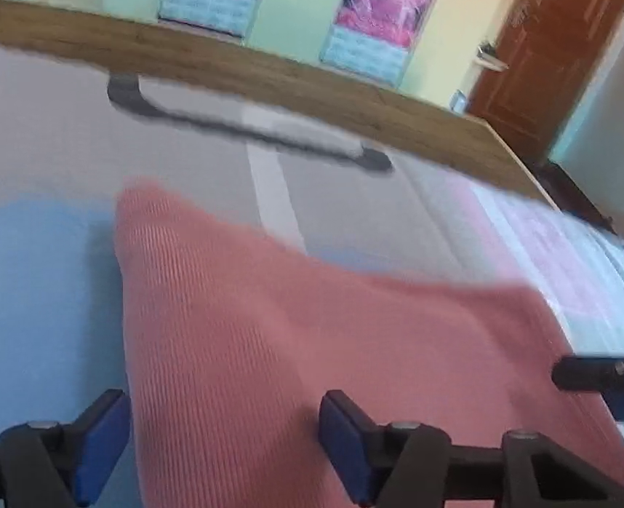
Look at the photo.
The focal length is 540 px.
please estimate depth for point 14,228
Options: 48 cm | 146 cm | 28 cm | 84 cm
28 cm
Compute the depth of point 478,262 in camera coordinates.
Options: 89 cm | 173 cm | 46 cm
46 cm
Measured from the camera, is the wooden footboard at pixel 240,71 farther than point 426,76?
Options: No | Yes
No
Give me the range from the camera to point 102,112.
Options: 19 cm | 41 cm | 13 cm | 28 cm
41 cm
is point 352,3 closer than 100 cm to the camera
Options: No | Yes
No
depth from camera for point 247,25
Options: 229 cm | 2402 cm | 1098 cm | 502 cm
229 cm
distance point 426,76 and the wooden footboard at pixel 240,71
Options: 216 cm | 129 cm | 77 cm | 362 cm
129 cm
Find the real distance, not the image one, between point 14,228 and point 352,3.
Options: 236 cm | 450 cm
236 cm
